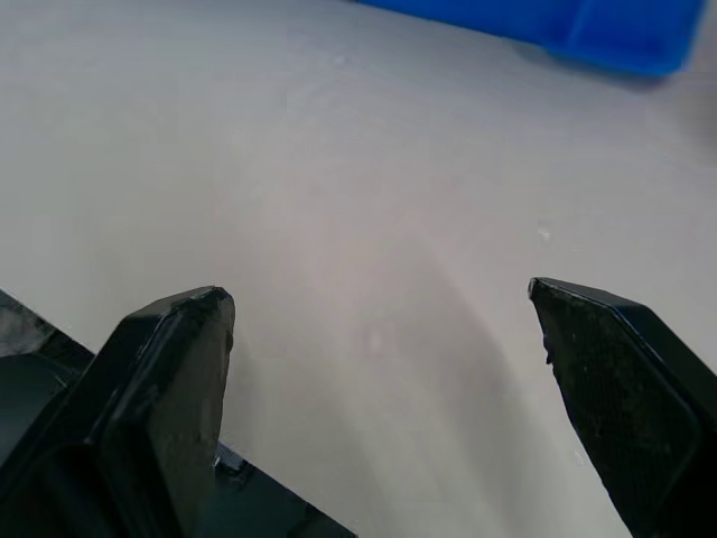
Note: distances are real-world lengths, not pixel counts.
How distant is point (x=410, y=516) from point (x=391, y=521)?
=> 0.005 metres
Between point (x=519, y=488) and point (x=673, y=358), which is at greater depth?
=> Point (x=519, y=488)
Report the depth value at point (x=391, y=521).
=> 0.117 metres
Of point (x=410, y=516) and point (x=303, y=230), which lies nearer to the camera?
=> Point (x=410, y=516)
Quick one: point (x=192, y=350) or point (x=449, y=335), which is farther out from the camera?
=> Point (x=449, y=335)
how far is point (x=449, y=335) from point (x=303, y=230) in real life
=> 0.062 metres
